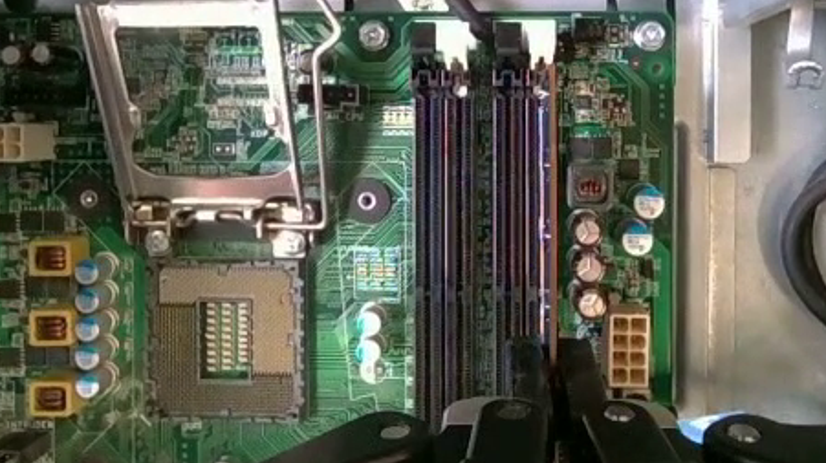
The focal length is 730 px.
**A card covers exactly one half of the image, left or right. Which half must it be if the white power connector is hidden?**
right

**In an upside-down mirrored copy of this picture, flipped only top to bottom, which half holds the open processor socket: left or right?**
left

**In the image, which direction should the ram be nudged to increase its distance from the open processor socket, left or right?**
right

